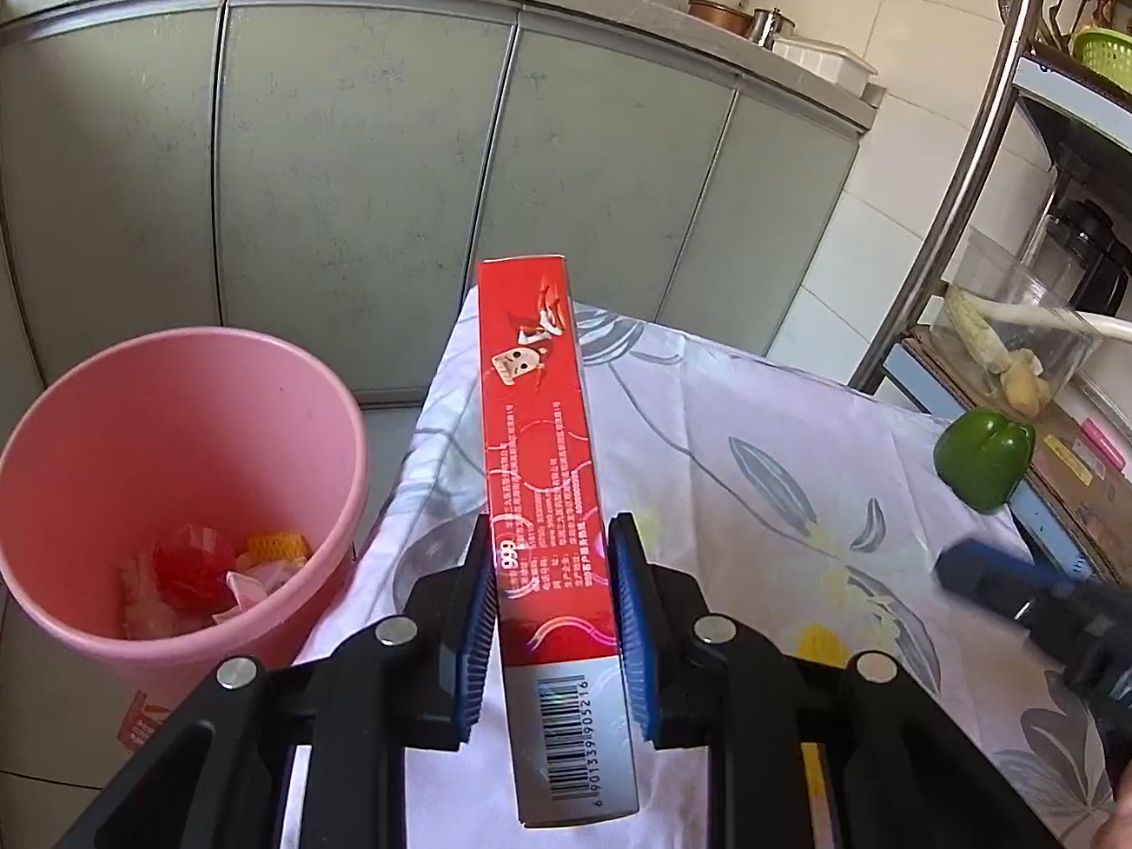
**Question:** Please report the distance between the lens and the red box. Use inches. Digits only.
**Answer:** 3.8

**Question:** Would you mind estimating how wide the red box is? Use inches. Digits only.
**Answer:** 0.9

**Question:** Which is further into the scene, the pink bucket or the white container seen at column 844, row 68?
**Answer:** white container

